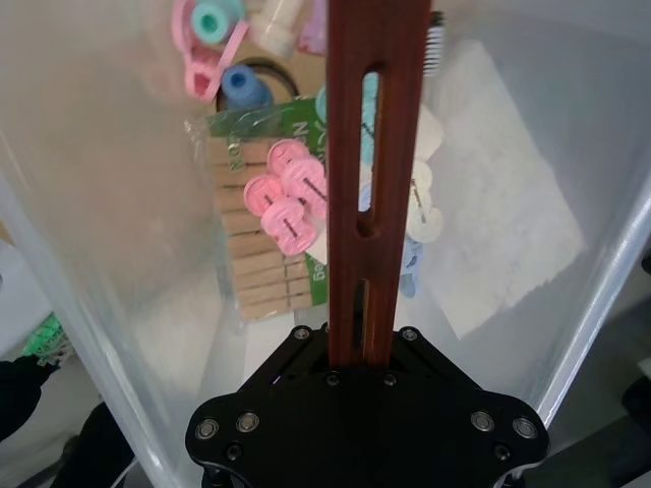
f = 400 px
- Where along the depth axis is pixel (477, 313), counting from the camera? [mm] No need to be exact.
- About 512 millimetres.
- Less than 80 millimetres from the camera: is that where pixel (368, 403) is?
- No.
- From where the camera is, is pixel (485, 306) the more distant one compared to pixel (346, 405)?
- Yes.
